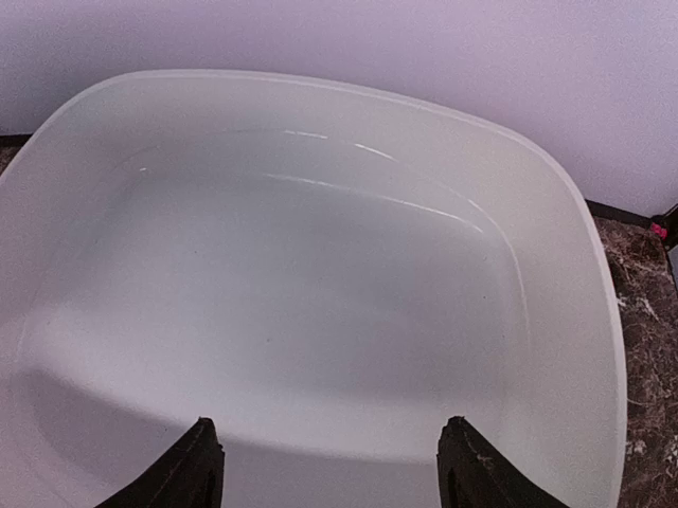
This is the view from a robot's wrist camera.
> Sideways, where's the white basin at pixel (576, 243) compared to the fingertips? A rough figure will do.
0.15 meters to the right.
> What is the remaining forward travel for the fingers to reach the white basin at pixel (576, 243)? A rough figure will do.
~0.10 meters.
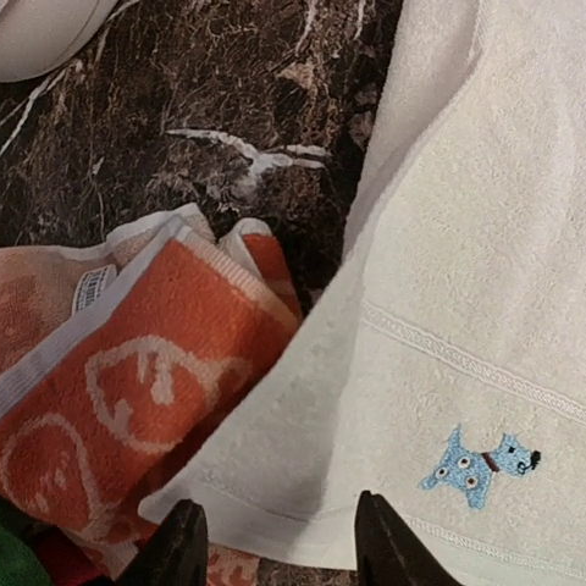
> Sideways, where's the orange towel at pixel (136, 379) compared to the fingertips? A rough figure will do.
0.04 meters to the left.
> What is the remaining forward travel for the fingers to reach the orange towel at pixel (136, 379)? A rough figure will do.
~0.04 meters.
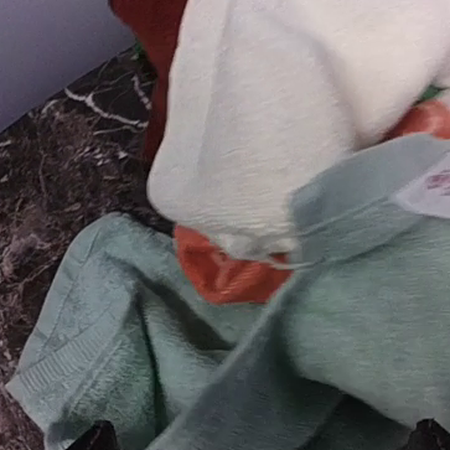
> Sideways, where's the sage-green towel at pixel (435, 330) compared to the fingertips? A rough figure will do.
0.06 meters to the right.
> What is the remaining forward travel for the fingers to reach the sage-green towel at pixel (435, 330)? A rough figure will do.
~0.05 meters.
